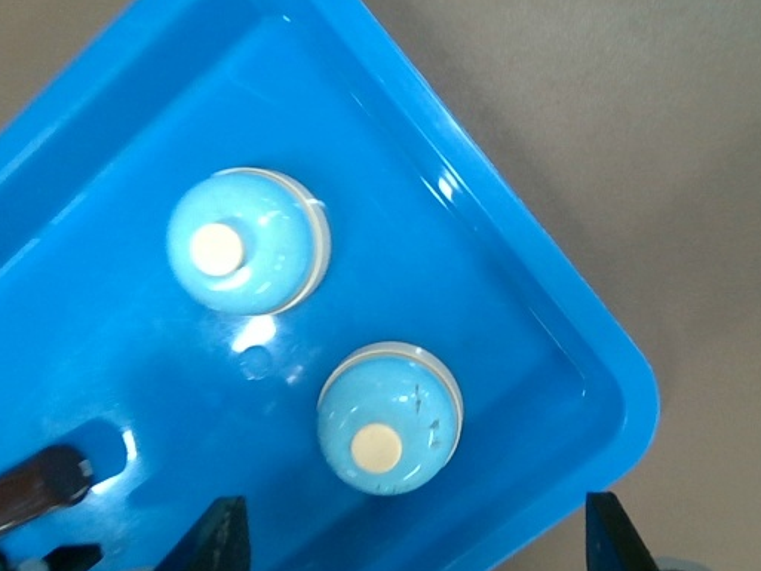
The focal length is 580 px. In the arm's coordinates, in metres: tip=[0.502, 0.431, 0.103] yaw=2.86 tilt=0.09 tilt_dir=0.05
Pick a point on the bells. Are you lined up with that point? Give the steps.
Bells: pixel (390, 418)
Spot straight below the gripper: (440, 419)
Offset right in the picture ≈ -0.020 m
Offset up in the picture ≈ 0.003 m
Picture right, in the arm's axes = (cos(yaw), sin(yaw)) = (cos(2.86), sin(2.86)) = (-0.961, 0.278)
Picture up, in the arm's axes = (-sin(yaw), cos(yaw)) = (-0.278, -0.961)
Move = offset right * picture right + offset up * picture up = -0.020 * (-0.961, 0.278) + 0.003 * (-0.278, -0.961) = (0.018, -0.008) m
Goal = tip + move = (0.502, 0.431) + (0.018, -0.008) = (0.520, 0.423) m
Distance to move = sqrt(0.018^2 + (-0.008)^2) = 0.01970 m
Lined up (within 0.02 m)? 0.01970 < 0.02, so yes
